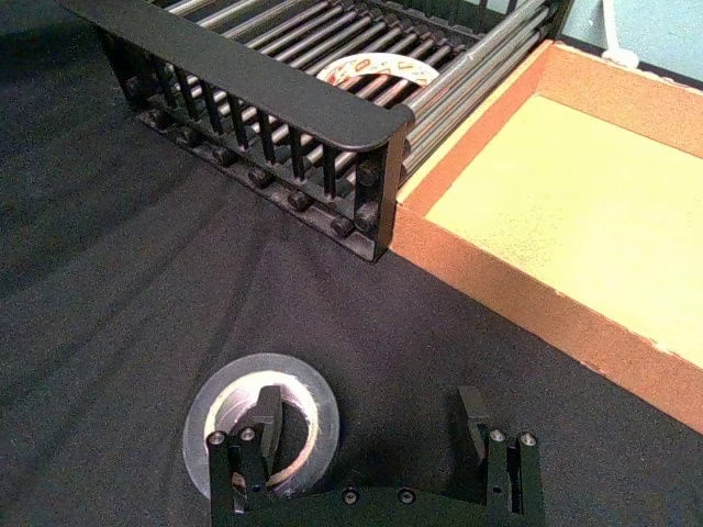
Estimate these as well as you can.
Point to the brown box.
(615, 209)

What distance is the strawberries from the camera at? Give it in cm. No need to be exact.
Not in frame.

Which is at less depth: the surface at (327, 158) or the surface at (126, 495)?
The surface at (126, 495).

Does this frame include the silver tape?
Yes.

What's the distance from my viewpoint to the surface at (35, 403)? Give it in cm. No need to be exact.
19 centimeters.

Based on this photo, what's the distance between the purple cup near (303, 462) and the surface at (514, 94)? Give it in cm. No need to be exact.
Not in this picture.

